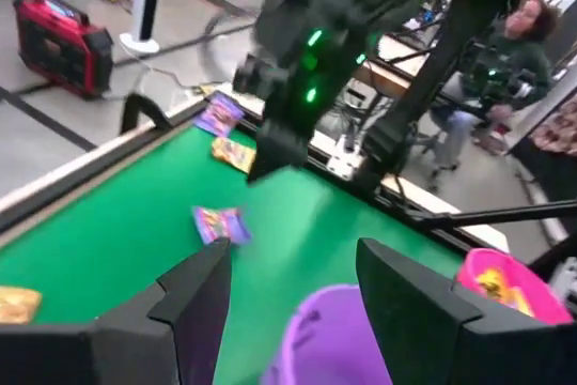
Versus the pink bucket at x=541, y=305, is the purple packet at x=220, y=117 closer or farther in camera depth? Farther.
The pink bucket at x=541, y=305 is fixed in place; which horizontal direction should the purple packet be shifted to reach it? Right.
Does the purple packet stay within the width that fits between gripper fingers opened to 5 cm? No.
Given the pink bucket at x=541, y=305, is the purple packet down or up from it in the picture? Up.
